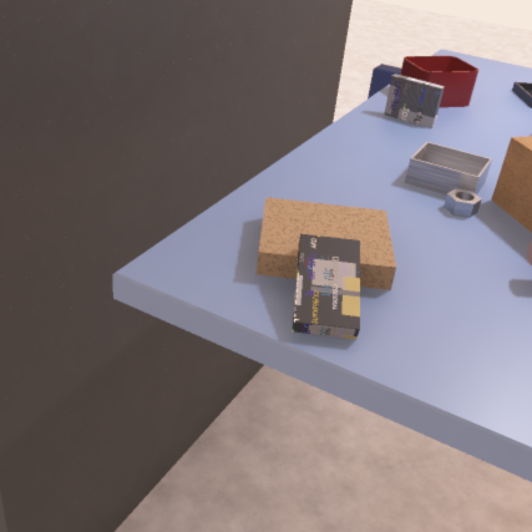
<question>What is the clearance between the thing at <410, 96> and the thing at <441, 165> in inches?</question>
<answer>5.4 inches.</answer>
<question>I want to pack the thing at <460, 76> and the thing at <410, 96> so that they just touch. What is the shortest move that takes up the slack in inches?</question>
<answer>2.4 inches.</answer>
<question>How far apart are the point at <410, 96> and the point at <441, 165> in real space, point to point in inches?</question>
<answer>6.7 inches.</answer>
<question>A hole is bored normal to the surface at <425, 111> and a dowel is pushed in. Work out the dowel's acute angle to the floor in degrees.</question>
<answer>0°.</answer>
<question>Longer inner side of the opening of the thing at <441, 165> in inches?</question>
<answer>3.0 inches.</answer>
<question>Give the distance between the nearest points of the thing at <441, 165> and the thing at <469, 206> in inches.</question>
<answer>0.4 inches.</answer>
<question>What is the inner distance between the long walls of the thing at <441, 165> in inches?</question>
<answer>2.3 inches.</answer>
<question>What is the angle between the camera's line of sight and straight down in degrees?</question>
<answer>58°.</answer>
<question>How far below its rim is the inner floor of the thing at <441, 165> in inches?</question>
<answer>1.1 inches.</answer>
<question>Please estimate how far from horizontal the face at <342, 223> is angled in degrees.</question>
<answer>0°.</answer>
